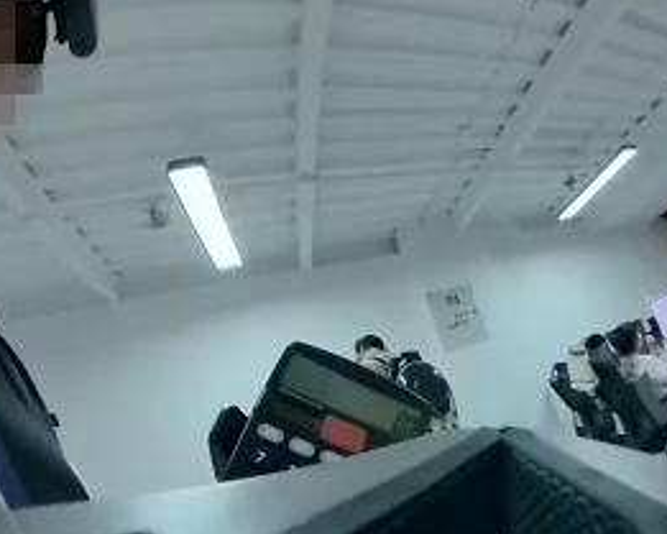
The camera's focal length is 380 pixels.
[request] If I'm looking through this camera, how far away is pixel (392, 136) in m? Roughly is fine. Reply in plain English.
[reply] 2.8 m or so.
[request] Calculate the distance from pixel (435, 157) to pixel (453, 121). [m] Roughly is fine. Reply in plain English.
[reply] They're about 0.4 m apart.
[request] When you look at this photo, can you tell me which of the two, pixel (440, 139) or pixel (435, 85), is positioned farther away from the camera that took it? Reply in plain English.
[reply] It's pixel (440, 139).
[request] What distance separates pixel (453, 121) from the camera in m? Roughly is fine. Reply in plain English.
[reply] It's about 2.7 m away.
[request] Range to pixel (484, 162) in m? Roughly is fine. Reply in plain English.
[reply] Somewhere near 3.1 m.
